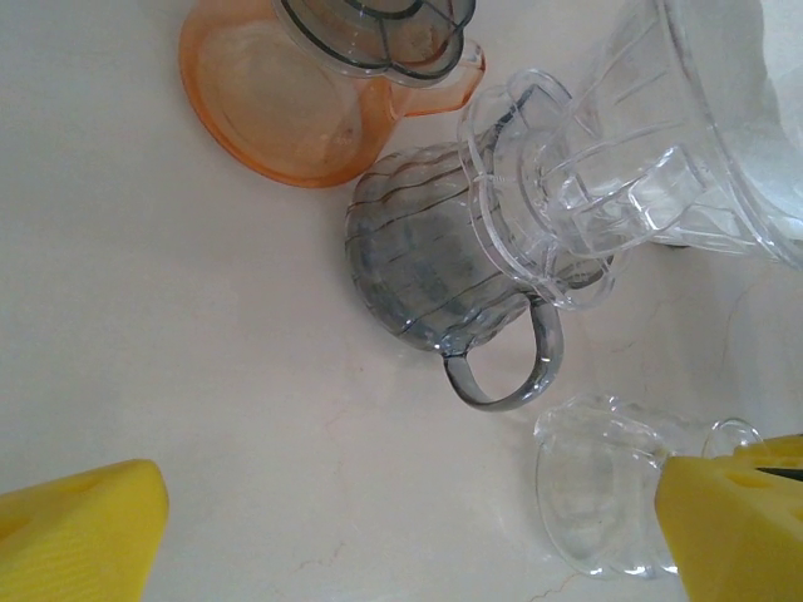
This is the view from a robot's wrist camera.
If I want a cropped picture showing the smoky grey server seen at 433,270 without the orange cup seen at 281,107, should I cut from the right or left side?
left

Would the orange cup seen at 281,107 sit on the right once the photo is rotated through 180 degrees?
yes

